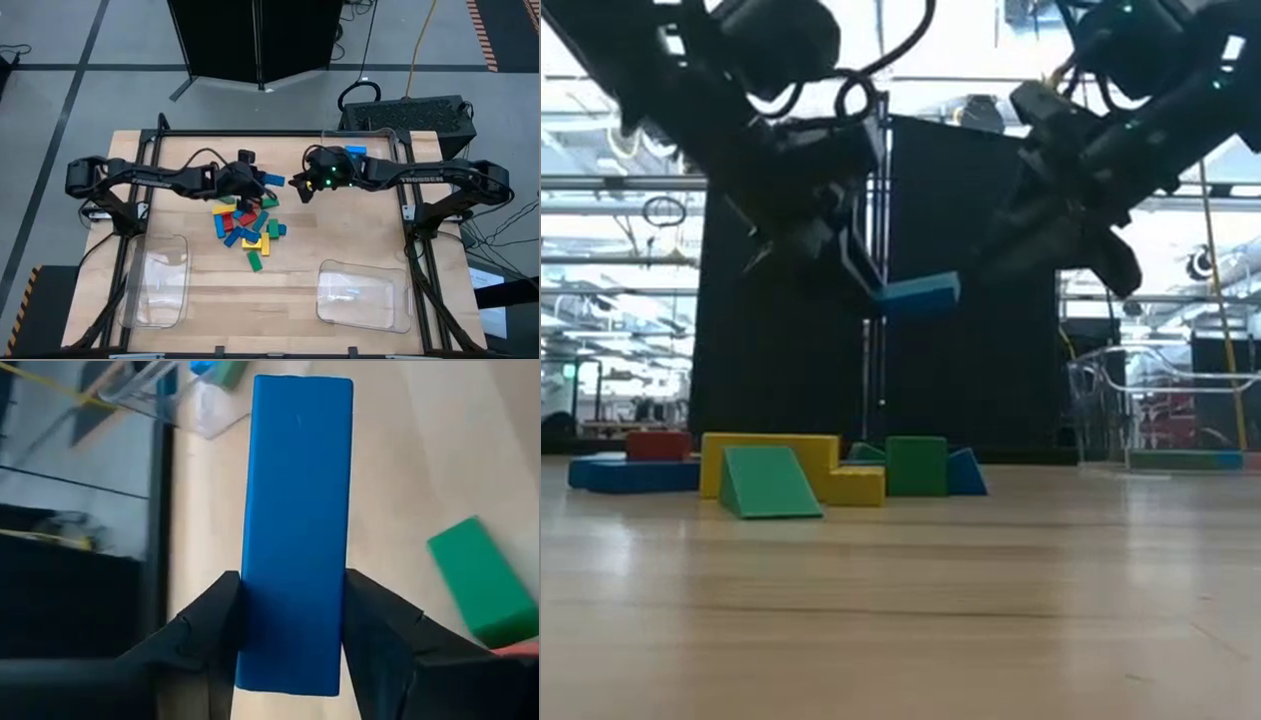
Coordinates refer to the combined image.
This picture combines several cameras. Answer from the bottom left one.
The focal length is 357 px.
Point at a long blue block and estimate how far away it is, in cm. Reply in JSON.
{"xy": [295, 513], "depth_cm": 9.6}
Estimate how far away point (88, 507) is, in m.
2.47
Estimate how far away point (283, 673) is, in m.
0.09
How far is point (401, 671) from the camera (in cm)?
6.5
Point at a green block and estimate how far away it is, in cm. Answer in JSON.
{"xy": [483, 583], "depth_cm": 16.8}
